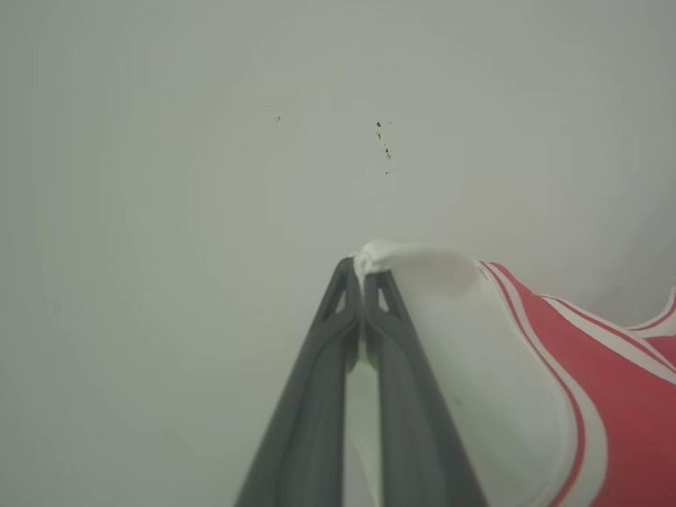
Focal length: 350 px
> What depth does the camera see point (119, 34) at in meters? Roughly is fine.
about 0.31 meters
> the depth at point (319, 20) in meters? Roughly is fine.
about 0.32 meters
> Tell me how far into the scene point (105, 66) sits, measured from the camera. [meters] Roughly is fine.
about 0.32 meters
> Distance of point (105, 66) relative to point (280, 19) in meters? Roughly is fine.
about 0.17 meters
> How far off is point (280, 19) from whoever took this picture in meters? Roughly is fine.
about 0.32 meters
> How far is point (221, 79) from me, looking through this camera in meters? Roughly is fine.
about 0.33 meters
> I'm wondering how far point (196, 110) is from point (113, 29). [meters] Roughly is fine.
about 0.10 meters
